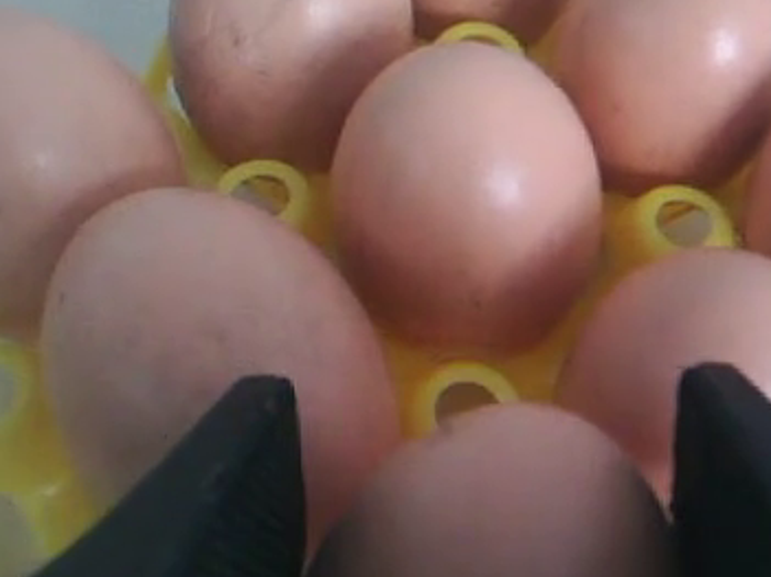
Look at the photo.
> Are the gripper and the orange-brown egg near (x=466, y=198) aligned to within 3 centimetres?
Yes
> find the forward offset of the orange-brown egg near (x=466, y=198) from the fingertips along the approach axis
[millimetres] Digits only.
38
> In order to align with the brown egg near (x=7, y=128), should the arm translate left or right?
left
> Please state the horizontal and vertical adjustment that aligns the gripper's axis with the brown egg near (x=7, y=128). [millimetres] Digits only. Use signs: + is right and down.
-65, -23
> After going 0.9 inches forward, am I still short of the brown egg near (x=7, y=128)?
Yes
